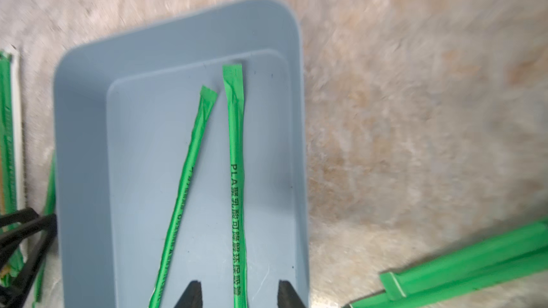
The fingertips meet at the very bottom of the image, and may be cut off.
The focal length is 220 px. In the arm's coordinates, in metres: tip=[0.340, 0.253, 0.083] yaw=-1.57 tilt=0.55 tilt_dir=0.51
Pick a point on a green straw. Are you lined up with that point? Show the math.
Green straw: pixel (207, 95)
Spot straight below the gripper: (272, 245)
Error right in the image: about -0.049 m
Error up in the image: about 0.104 m
Image right, in the arm's axes = (cos(yaw), sin(yaw)) = (cos(-1.57), sin(-1.57)) = (0.001, -1.000)
Image up, in the arm's axes = (-sin(yaw), cos(yaw)) = (1.000, 0.001)
Move = error right * image right + error up * image up = -0.049 * (0.001, -1.000) + 0.104 * (1.000, 0.001) = (0.104, 0.049) m
Target = tip + move = (0.340, 0.253) + (0.104, 0.049) = (0.444, 0.302) m
Length of the move = sqrt(0.104^2 + 0.049^2) = 0.115 m
Lined up (within 0.02 m)? 0.115 >= 0.02, so no
